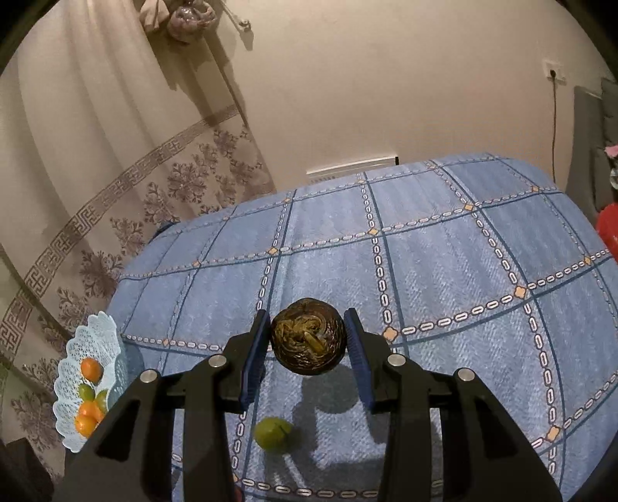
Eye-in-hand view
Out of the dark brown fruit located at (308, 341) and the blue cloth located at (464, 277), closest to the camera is the dark brown fruit.
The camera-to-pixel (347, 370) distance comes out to 169 mm.
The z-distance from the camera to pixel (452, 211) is 240 mm.
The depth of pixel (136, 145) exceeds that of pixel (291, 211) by 86 mm.
